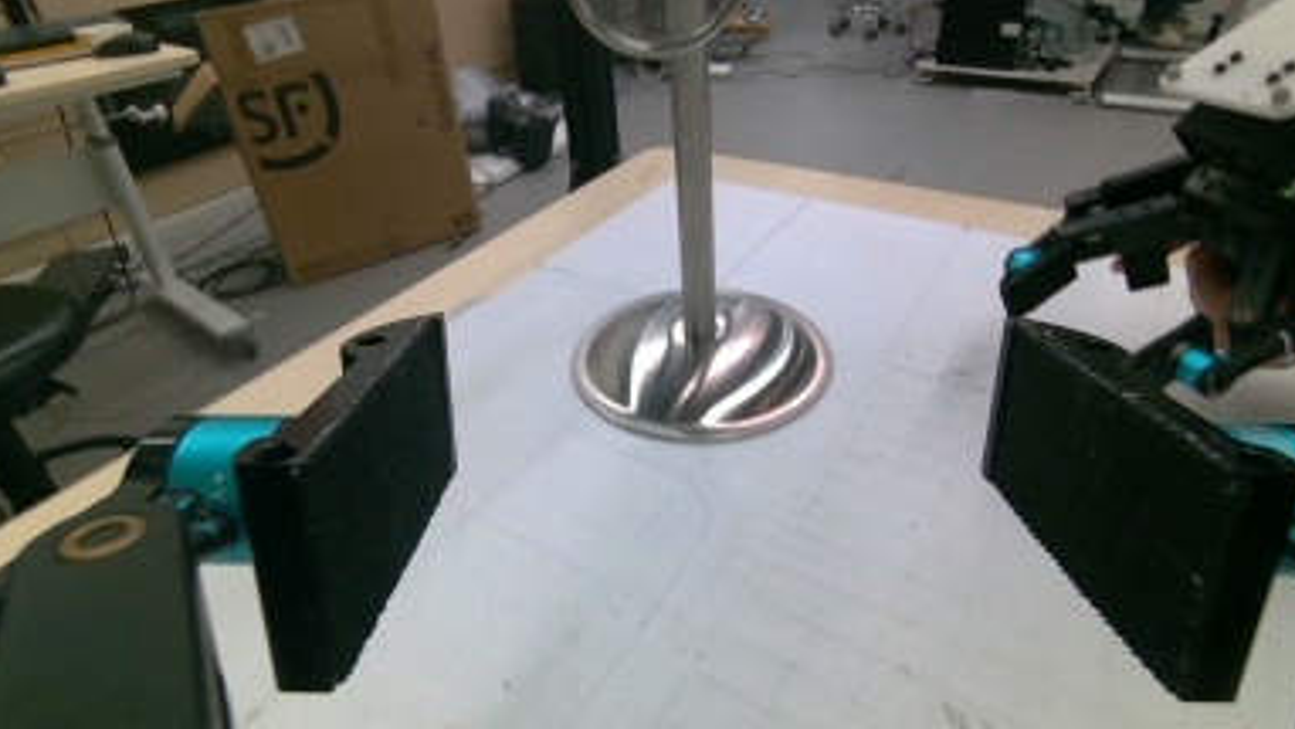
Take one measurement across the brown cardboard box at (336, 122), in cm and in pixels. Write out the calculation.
Physical size ≈ 50.0 cm
Edge pixels: (243, 152), (450, 87)
Apparent size = √((450 − 243)² + (152 − 87)²) = 217 px
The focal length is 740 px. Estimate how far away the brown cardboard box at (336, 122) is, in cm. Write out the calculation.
Distance = focal length × physical size ÷ apparent size = 740 × 50.0 ÷ 217 = 170.5 cm
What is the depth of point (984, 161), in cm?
225.9
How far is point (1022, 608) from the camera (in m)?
0.278
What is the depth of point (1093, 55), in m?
3.001
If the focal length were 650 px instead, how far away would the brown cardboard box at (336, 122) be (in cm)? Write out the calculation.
Distance = focal length × physical size ÷ apparent size = 650 × 50.0 ÷ 217 = 149.8 cm
